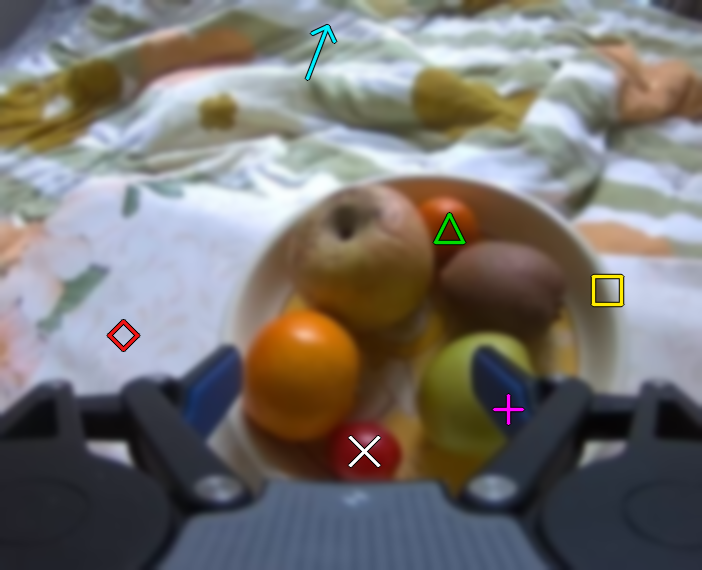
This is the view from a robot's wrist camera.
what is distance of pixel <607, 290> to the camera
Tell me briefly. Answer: Maybe 20.6 cm.
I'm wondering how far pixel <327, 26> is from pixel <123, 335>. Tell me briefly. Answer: roughly 69.3 cm
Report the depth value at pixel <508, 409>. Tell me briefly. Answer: Pixel <508, 409> sits about 10.6 cm away.
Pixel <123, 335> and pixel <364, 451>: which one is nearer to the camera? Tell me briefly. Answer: Pretty sure it's pixel <364, 451>.
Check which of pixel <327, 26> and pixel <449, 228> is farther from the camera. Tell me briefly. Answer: Pixel <327, 26>, it's more distant.
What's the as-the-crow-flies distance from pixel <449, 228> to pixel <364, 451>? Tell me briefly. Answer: Close to 12.2 cm.
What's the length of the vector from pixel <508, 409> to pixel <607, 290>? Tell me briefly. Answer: Just about 13.6 cm.
